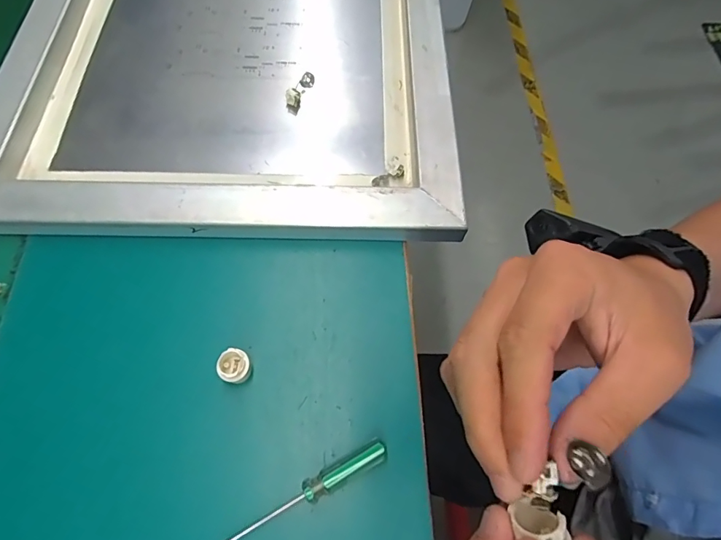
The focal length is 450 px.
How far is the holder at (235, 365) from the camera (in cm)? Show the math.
Edges: (233, 347), (233, 384)
Real span: about 2.6 cm
Apparent span = 384 - 347 = 37 px
Depth = focal length * real span / apparent span = 450 * 2.6 / 37 = 31.6 cm
